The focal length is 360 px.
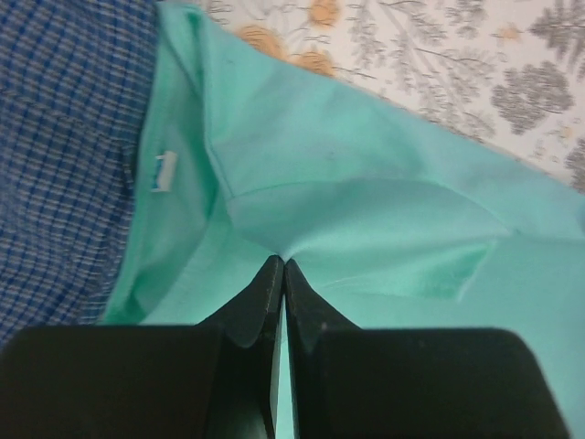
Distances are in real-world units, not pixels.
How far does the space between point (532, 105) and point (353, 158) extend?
0.585ft

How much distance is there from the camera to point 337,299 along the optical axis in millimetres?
262

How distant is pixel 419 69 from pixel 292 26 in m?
0.097

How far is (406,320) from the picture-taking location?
288mm

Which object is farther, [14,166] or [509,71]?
[509,71]

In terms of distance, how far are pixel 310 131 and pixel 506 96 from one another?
0.180 metres

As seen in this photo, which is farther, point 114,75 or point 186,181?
point 186,181

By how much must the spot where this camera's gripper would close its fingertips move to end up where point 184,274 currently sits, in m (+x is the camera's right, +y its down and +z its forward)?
(-0.066, 0.017, 0.089)

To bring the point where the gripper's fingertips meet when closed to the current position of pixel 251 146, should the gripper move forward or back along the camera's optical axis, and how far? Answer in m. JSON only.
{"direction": "forward", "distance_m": 0.054}

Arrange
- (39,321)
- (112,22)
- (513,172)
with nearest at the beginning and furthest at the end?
(112,22) → (39,321) → (513,172)

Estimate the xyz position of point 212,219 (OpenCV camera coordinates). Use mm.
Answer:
(-46, -2, 228)

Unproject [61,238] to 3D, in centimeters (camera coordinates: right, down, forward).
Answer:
(-13.0, 0.9, 20.6)

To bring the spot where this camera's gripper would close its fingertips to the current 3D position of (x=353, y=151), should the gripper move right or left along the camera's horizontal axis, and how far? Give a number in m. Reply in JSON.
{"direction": "right", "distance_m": 0.043}

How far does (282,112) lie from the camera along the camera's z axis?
0.668ft

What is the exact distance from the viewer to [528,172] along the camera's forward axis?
0.971ft

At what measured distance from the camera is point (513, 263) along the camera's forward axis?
0.277 metres

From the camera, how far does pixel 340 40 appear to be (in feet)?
0.803

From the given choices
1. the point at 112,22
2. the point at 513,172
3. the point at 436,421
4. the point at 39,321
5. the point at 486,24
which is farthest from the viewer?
the point at 513,172

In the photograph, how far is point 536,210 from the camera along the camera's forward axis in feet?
0.876

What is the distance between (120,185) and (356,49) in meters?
0.180

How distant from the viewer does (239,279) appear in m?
0.246

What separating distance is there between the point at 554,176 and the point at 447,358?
13.79 inches

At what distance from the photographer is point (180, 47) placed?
196 mm

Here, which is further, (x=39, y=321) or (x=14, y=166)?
(x=39, y=321)

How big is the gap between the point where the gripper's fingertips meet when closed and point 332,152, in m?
0.093

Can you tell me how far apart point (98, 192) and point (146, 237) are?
4.2 cm

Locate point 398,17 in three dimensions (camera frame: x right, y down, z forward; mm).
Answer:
(80, -144, 249)
